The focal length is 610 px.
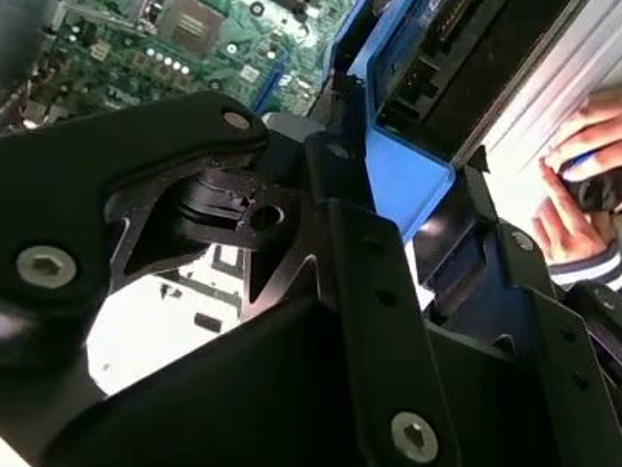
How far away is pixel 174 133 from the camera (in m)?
0.10

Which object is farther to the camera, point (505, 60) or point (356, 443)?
point (505, 60)

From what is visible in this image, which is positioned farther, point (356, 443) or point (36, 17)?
point (36, 17)

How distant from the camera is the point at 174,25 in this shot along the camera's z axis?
0.47 meters

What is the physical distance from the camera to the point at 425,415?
69mm

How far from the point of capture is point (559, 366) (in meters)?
0.09

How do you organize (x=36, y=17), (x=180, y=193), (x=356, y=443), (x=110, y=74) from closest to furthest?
(x=356, y=443) → (x=180, y=193) → (x=36, y=17) → (x=110, y=74)

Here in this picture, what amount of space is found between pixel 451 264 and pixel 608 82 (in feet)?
1.59

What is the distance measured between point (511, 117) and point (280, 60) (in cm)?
22.1

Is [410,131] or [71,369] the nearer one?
[71,369]

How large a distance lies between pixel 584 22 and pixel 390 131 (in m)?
0.45

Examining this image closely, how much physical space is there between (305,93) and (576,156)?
0.833 feet

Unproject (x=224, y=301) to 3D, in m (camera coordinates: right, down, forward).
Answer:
(-0.067, 0.052, 0.489)

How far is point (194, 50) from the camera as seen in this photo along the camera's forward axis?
1.600 feet

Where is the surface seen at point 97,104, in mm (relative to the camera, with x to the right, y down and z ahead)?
(-177, -109, 517)

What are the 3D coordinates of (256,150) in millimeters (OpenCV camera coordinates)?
(-9, -14, 106)

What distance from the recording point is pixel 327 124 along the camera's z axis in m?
0.13

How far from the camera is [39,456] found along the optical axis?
6.1 centimetres

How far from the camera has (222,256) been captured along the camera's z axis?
19.90 inches

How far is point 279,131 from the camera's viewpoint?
118mm

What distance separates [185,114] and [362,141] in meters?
0.04

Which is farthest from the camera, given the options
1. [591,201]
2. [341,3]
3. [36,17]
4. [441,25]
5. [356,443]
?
[591,201]

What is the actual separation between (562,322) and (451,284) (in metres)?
0.03
